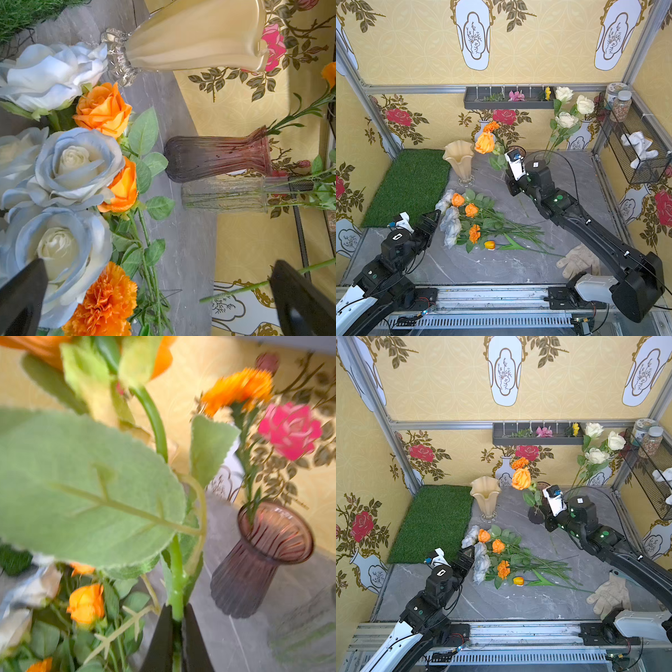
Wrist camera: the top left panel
The axial distance from the jaws to the blue-white roses seen at (70, 167) is 9.4cm.
In the photo, the blue-white roses seen at (70, 167) is found to the left of the gripper.
